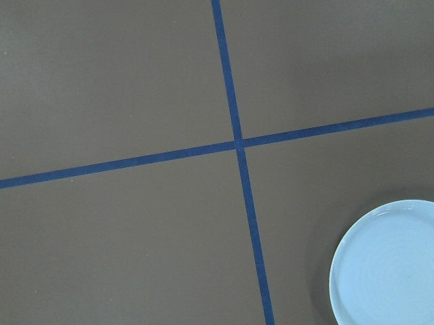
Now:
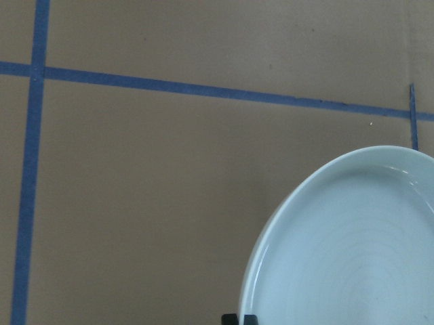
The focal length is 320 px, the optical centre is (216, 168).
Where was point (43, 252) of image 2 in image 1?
[267, 259]
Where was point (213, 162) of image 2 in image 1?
[370, 179]
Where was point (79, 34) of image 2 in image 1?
[258, 111]
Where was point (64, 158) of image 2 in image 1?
[266, 197]
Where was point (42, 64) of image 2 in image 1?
[241, 138]
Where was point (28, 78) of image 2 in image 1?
[235, 149]
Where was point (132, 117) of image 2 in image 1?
[304, 159]
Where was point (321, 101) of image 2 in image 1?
out of view
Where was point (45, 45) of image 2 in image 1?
[240, 125]
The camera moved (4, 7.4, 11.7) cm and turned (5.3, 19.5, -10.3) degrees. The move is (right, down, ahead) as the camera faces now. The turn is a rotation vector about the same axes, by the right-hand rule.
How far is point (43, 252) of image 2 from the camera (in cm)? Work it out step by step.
Same point in image 1: (267, 259)
Lens distortion: small
Without the rotation = (267, 259) rotated by (-5.3, -19.5, 10.3) degrees = (137, 292)
Shift in x = 137 − 43 = 94 px
Pixels from centre = 137 − 216 = -79 px
Depth = (focal length × move right − pixels from centre × move ahead) / shift = (320 × 4 − (-79) × 11.7) / 94 = (1280 − (-924.3)) / 94 = 2204.3 / 94 = 23.5 cm
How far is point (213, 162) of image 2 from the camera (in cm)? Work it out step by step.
Same point in image 1: (370, 179)
Lens distortion: small
Without the rotation = (370, 179) rotated by (-5.3, -19.5, 10.3) degrees = (246, 222)
Shift in y = 222 − 162 = 60 px
Pixels from centre = 222 − 168 = 54 px
Depth = (focal length × move down − pixels from centre × move ahead) / shift = (320 × 7.4 − 54 × 11.7) / 60 = (2368 − 631.8) / 60 = 1736.2 / 60 = 28.9 cm
